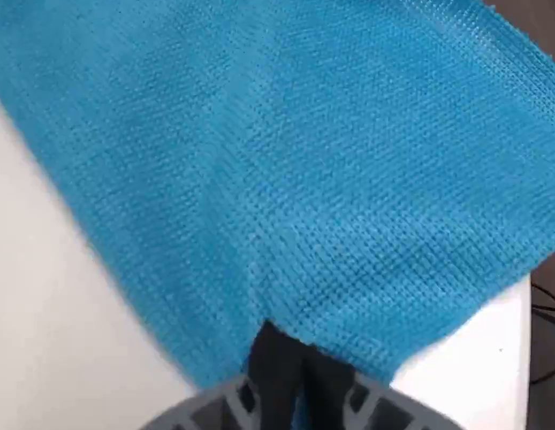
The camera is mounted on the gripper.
1. Less than 8cm from the camera: is that where the surface at (189, 250) is?
No.
2. Tell me how far into the scene the surface at (362, 270) sits, measured from the camera. Give it in centimeters. Answer in a sentence.
I'd estimate 12.5cm.
3. How far is the surface at (39, 354) from where the picture was taken (centimeters)? Tell me briefly.
Maybe 12.2cm.
4. How far from the surface at (305, 86) is the surface at (24, 223) (centimeters)? Tell me briefly.
Around 8.9cm, point to point.
5. Say whether the surface at (24, 223) is located less than 6.9cm from the camera that shot this.
No.
6. What is the depth value of the surface at (384, 218) (centimeters)? Tell me briefly.
Close to 13.0cm.
7. In this photo, does the surface at (305, 86) lie less than 40cm from the point the shot was taken from?
Yes.
